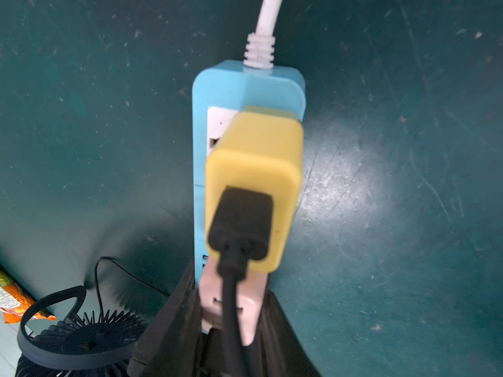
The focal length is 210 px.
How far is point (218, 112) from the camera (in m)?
0.090
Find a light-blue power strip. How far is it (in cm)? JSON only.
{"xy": [230, 85], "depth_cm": 8.5}
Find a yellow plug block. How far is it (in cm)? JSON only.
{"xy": [255, 159], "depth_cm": 6.1}
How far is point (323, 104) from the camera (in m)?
0.113
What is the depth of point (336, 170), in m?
0.128
